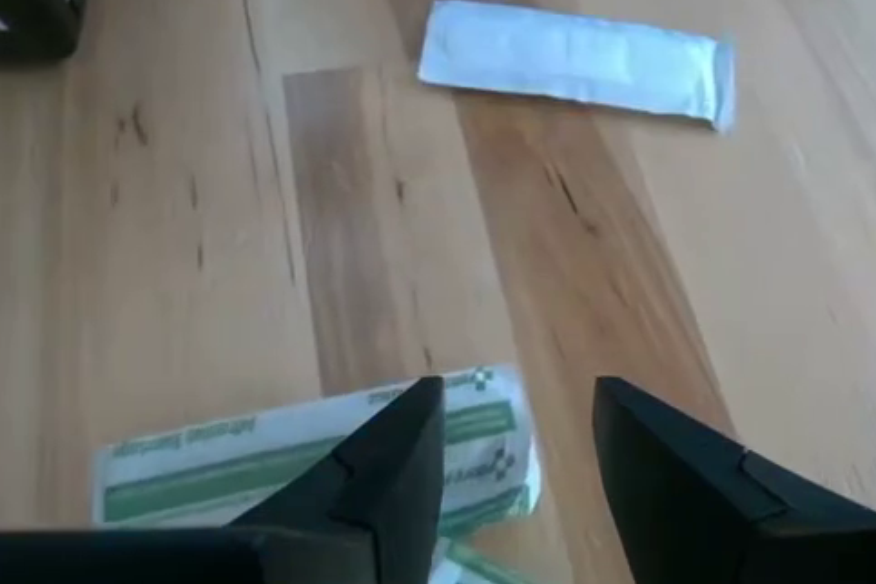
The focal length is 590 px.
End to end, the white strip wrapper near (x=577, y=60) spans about 9 centimeters.
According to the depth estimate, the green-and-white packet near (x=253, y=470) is 12 centimeters from the camera.
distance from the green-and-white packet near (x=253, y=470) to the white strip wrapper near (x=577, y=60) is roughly 13 centimeters
